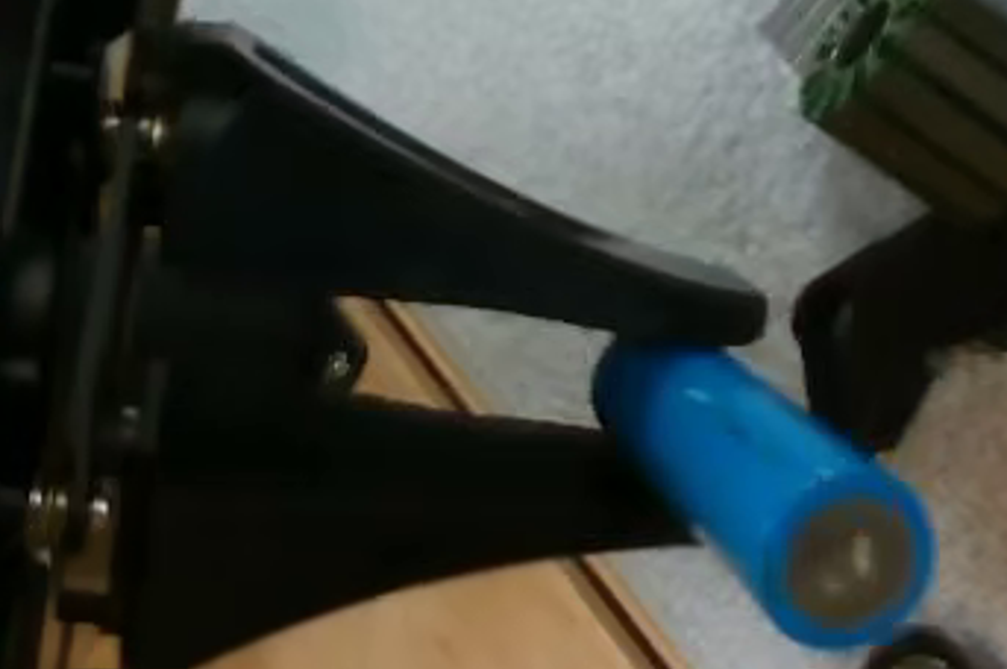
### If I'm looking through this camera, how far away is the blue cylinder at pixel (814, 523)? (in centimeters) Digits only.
17.0

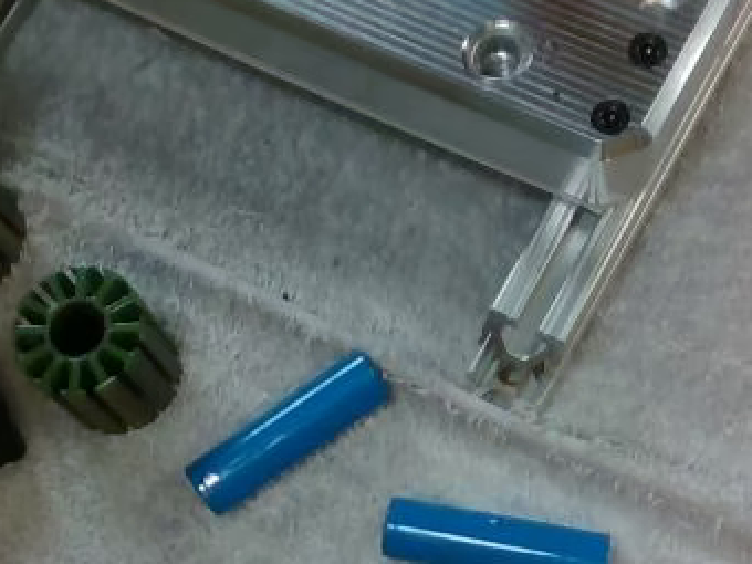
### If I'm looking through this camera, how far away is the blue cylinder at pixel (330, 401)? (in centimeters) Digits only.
40.2

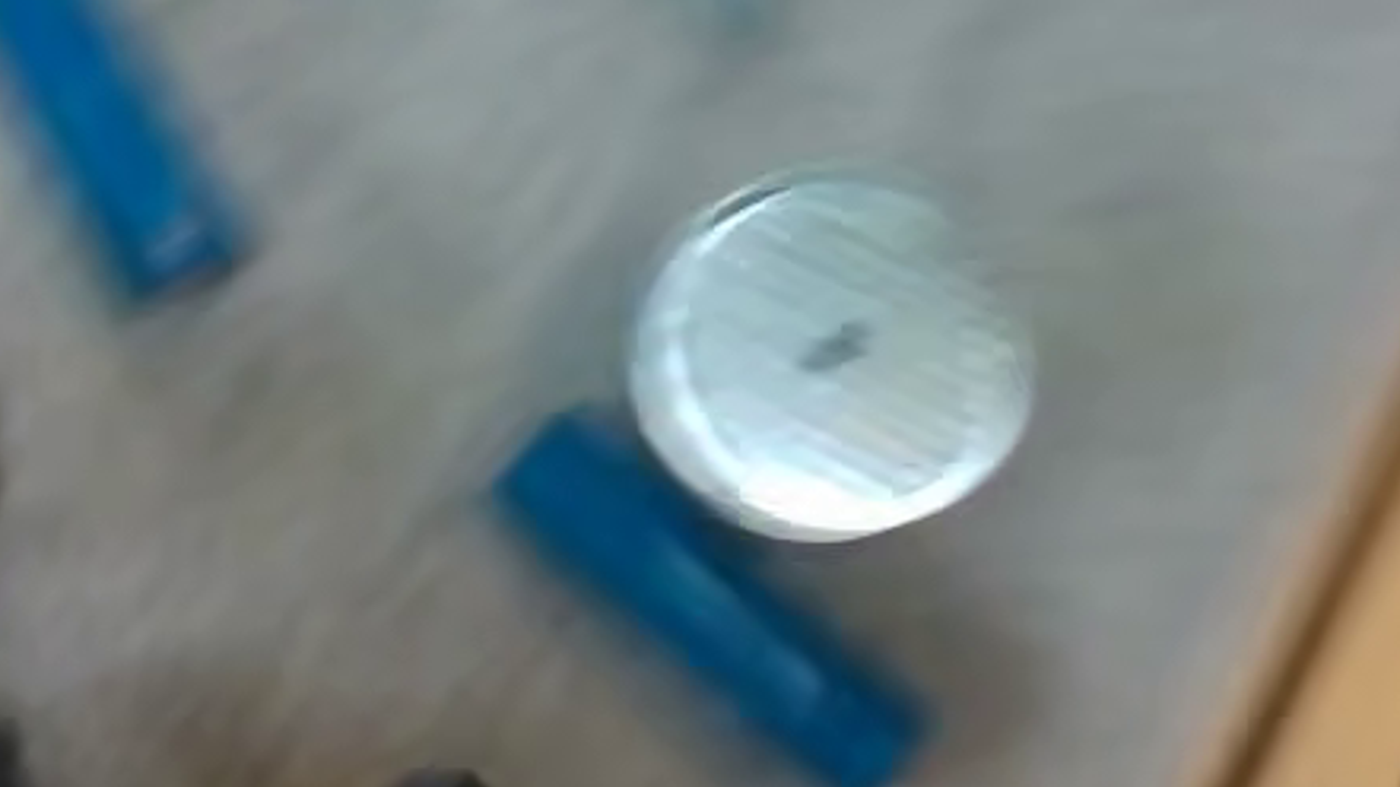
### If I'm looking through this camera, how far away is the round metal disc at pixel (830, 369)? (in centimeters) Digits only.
24.4

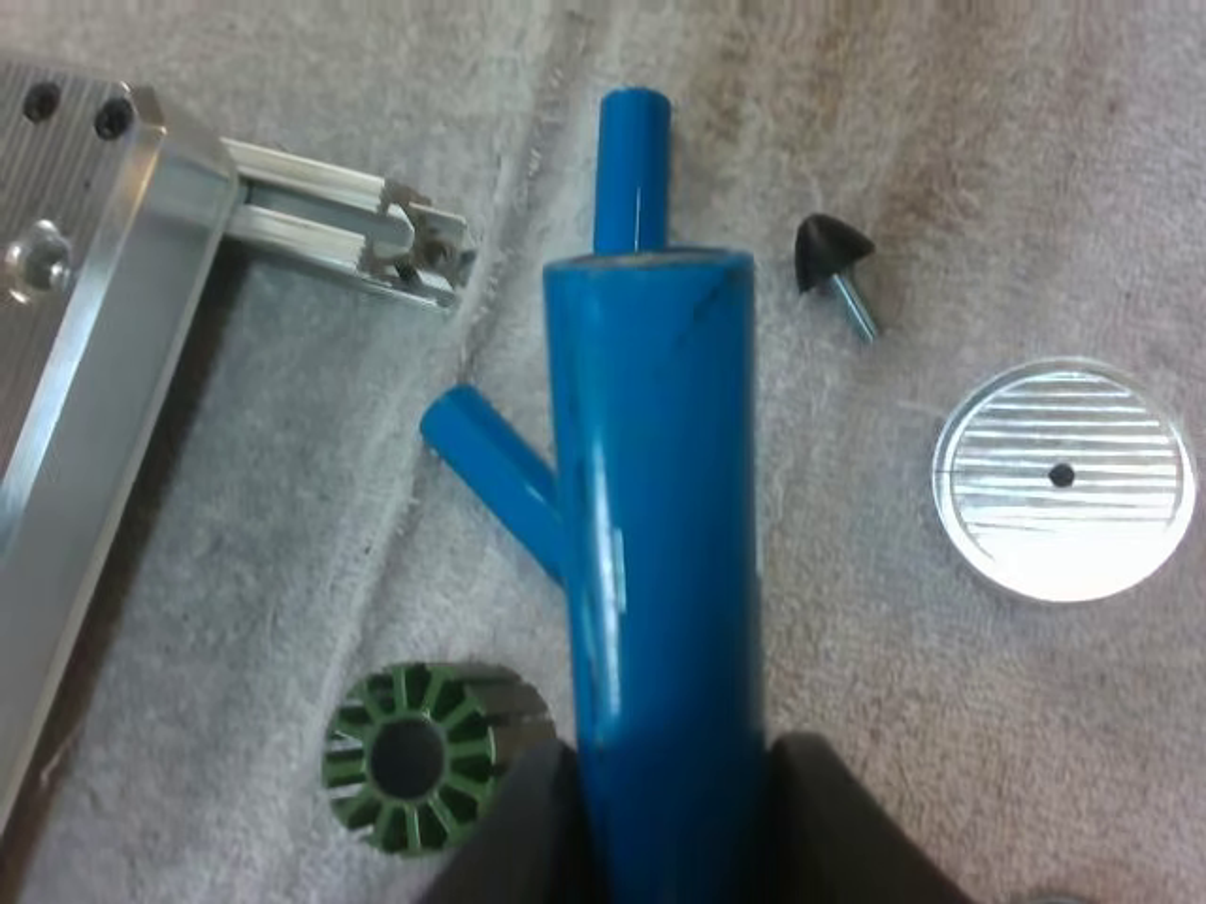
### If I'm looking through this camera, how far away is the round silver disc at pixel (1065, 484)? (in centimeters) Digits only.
23.1

